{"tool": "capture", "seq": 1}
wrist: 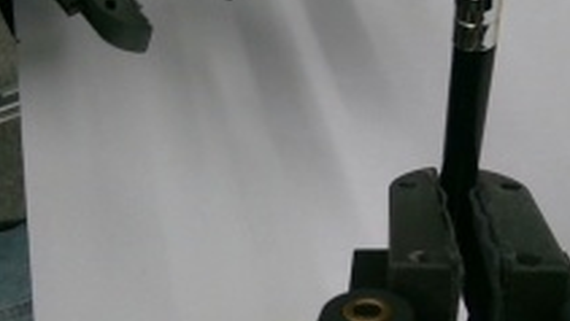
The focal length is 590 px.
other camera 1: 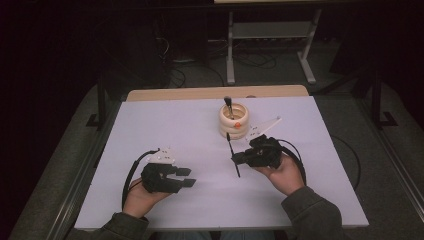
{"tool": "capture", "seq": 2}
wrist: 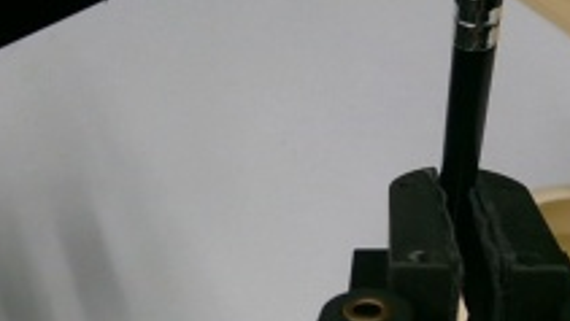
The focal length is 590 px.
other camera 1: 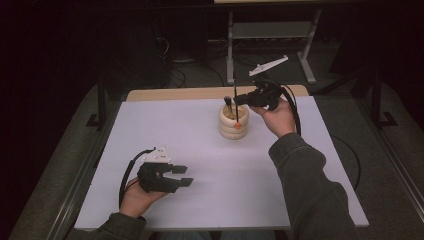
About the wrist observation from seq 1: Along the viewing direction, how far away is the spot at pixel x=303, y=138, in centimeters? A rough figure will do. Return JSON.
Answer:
{"result_cm": 25}
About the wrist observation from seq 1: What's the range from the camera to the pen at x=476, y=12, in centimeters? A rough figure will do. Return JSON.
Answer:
{"result_cm": 8}
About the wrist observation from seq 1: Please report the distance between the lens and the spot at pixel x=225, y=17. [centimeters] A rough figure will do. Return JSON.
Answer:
{"result_cm": 31}
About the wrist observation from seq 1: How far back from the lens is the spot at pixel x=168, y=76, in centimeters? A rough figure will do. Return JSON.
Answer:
{"result_cm": 30}
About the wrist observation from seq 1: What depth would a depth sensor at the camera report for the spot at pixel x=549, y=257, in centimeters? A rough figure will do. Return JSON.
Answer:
{"result_cm": 7}
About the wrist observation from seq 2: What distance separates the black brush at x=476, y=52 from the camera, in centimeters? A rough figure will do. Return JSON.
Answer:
{"result_cm": 9}
